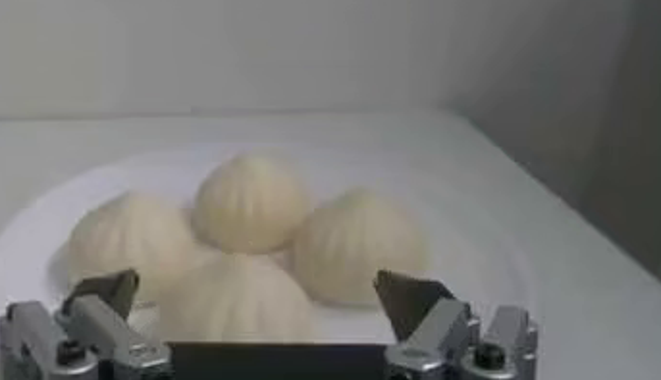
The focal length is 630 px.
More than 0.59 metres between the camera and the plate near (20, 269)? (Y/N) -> N
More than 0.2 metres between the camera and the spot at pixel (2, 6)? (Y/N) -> Y
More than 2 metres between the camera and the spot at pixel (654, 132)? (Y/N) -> N
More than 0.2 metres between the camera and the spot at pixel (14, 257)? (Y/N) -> Y
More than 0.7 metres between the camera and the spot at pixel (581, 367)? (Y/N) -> N
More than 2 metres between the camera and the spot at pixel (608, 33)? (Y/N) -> N
